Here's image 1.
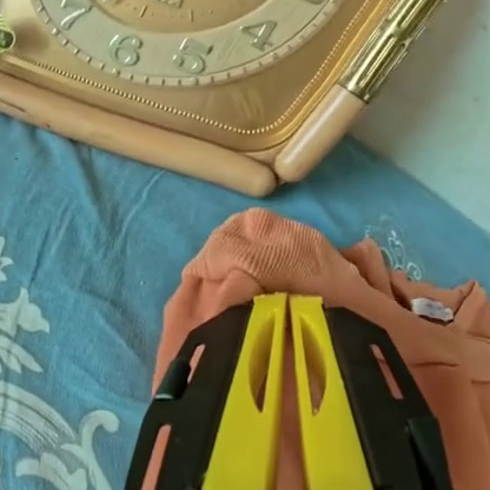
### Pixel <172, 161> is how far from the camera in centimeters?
About 41.4 cm.

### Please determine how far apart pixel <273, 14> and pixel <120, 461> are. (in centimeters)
About 49.7 cm.

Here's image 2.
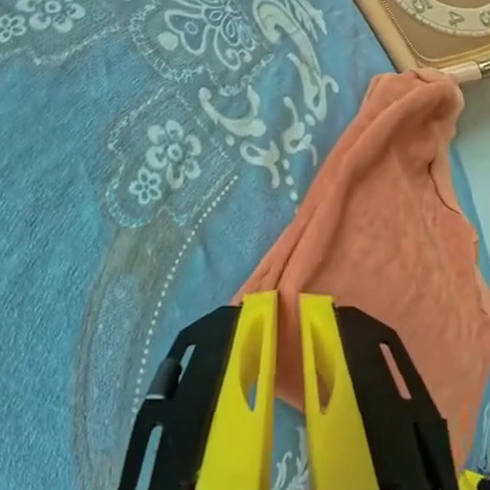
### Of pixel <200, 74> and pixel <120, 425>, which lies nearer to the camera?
Pixel <120, 425>.

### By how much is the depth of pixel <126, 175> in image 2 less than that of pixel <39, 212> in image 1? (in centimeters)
9.4 cm.

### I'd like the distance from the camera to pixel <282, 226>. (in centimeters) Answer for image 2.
About 33.4 cm.

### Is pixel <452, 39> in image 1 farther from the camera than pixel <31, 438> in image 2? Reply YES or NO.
YES.

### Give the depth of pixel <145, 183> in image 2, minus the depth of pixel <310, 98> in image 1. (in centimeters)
-14.7 cm.

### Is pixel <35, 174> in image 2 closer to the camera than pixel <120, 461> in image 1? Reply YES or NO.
YES.

